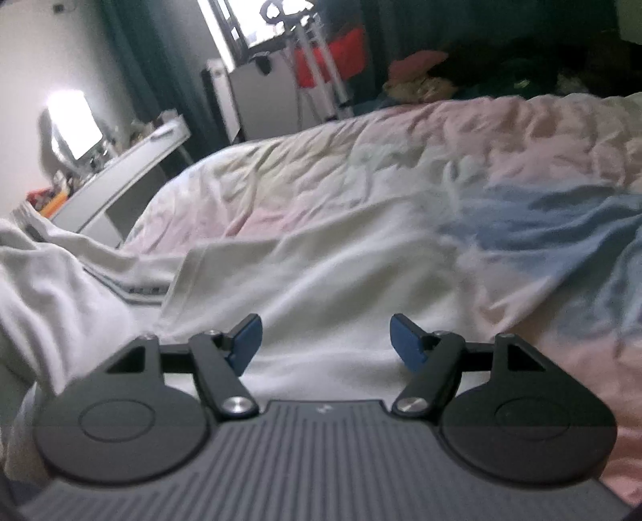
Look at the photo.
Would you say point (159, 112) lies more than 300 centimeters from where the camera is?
no

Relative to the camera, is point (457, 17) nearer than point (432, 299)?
no

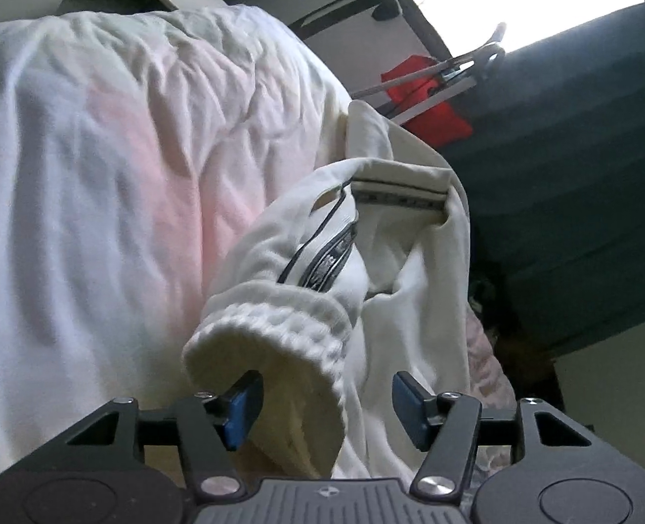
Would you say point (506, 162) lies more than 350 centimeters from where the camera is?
no

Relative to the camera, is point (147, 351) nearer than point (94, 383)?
no

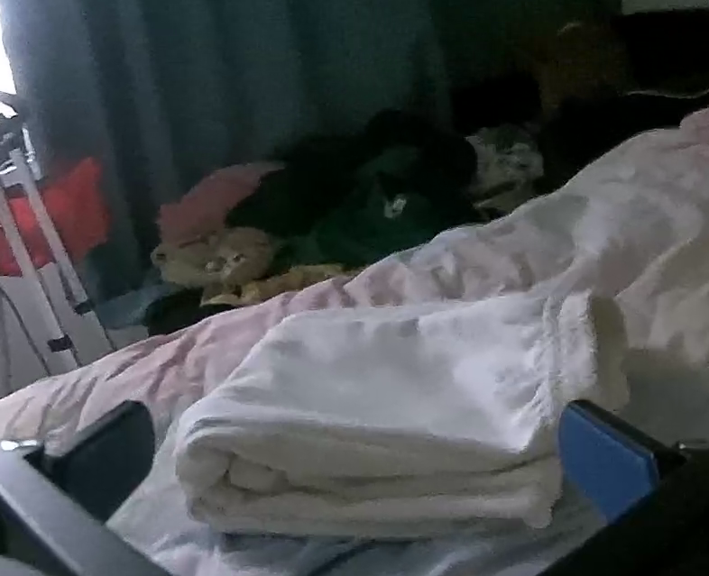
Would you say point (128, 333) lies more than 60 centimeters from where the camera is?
yes

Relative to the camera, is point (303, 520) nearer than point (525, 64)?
yes

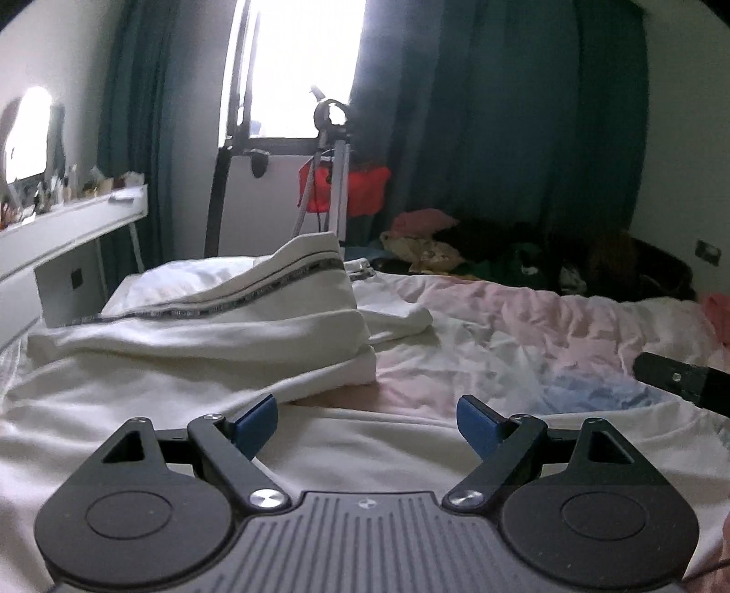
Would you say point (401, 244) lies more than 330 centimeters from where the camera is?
no

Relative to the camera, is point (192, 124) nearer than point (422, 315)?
no

